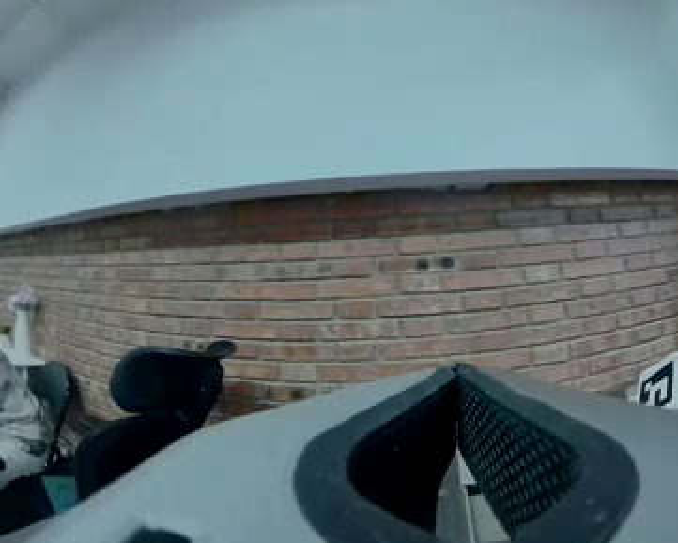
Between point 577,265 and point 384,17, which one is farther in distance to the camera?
point 384,17

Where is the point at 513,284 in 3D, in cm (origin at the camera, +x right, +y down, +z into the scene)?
(46.6, 5.0, 67.6)

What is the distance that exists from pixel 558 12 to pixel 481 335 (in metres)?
1.224

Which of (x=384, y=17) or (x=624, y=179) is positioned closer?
(x=624, y=179)

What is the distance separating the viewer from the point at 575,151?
1.760ft

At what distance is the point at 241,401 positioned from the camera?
2.873ft

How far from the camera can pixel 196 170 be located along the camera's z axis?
85.1 centimetres

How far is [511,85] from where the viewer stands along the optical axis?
60.3 centimetres

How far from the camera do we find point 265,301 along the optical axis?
87.9 cm

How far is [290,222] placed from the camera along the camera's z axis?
0.881 m

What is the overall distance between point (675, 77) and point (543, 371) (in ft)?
4.074

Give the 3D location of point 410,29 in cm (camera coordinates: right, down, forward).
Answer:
(17.6, -79.3, 71.5)

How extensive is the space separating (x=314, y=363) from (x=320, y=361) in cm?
1.8

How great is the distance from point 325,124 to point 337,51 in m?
0.292

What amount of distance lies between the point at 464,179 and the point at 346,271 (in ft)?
1.362

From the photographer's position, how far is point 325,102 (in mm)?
756

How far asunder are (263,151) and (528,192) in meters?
0.787

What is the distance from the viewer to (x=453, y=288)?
72.6 cm

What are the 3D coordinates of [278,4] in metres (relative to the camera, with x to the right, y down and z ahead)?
(-0.329, -1.020, 0.887)

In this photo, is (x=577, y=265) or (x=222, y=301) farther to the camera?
(x=222, y=301)

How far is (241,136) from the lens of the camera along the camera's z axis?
32.27 inches
